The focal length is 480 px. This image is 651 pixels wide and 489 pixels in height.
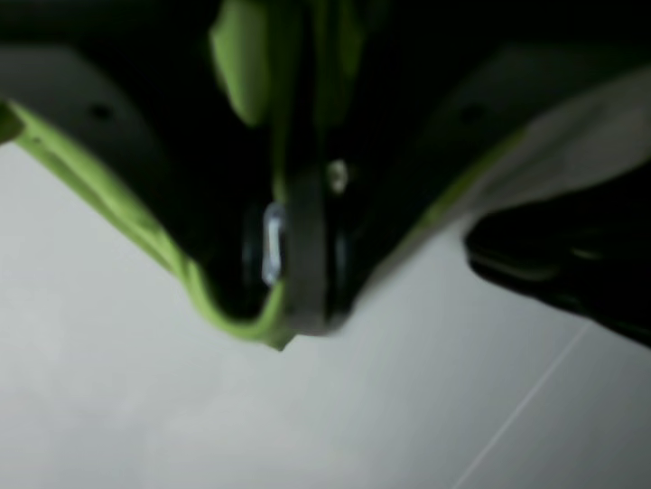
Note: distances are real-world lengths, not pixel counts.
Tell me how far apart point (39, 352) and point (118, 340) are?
0.03 metres

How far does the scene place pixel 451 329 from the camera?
274 mm

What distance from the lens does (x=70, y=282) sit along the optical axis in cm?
19.1

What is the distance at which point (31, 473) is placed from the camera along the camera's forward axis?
215 mm

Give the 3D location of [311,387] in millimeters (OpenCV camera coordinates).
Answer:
(-7, 76, 255)

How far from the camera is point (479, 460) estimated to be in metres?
0.32

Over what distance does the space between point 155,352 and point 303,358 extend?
0.07 m

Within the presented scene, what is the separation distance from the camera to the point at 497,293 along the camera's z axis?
27.5cm

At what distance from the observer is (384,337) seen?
260 millimetres

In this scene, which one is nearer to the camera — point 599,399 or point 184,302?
point 184,302

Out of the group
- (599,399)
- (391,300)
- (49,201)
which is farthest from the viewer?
(599,399)

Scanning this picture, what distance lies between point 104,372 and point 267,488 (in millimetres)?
120

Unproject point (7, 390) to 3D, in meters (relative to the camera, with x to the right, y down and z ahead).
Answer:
(-0.136, 0.062, 0.198)

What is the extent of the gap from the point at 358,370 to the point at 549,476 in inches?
7.49

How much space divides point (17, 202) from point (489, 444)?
0.30m

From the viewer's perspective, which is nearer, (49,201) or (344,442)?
(49,201)

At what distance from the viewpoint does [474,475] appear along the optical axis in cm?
32.6

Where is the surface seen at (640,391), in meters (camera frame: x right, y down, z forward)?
(0.213, 0.101, 0.351)

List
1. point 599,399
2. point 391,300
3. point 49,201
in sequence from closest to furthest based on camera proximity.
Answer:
1. point 49,201
2. point 391,300
3. point 599,399

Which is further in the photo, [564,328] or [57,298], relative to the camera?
[564,328]

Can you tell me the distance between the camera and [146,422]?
8.96 inches

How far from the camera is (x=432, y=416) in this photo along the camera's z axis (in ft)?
0.96
